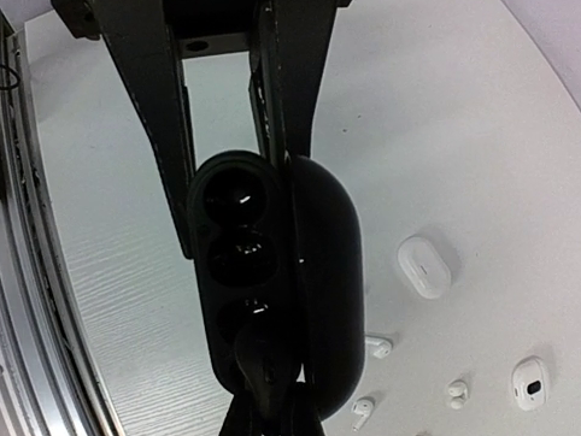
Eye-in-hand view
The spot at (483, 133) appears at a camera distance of 47 cm.
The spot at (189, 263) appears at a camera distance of 39 cm.
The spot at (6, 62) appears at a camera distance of 44 cm.
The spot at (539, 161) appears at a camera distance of 47 cm.
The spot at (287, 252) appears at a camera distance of 10 cm.
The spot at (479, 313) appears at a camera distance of 41 cm.
